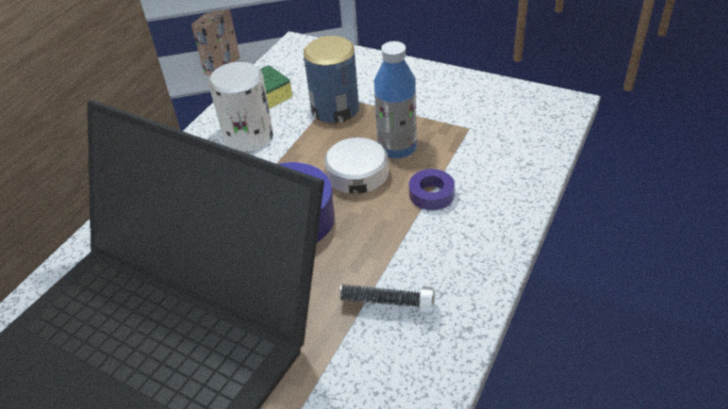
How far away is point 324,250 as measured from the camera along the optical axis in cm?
85.0

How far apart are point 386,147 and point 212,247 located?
311 millimetres

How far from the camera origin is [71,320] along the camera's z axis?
77.9 cm

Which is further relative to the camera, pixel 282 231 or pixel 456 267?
pixel 456 267

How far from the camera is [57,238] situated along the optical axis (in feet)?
4.448

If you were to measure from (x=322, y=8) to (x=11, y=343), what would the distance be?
2.171 m

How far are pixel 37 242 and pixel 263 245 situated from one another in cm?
78.5

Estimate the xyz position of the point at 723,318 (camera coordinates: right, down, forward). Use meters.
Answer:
(0.812, 0.256, 1.550)

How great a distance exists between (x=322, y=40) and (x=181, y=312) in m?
0.446

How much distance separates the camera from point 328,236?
0.867 metres

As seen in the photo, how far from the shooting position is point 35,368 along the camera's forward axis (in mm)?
736

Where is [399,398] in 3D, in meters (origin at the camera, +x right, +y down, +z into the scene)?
(0.036, 0.196, 0.698)

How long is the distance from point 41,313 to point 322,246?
1.084ft

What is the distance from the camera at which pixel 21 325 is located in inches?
30.70

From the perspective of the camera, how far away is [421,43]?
247.7cm

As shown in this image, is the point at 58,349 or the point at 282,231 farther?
the point at 58,349

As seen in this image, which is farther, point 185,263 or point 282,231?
point 185,263

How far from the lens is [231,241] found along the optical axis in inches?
29.03

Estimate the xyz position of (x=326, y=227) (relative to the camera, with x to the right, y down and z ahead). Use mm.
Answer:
(-47, 29, 862)

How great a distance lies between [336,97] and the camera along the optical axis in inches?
39.29

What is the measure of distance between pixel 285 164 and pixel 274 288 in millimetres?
222
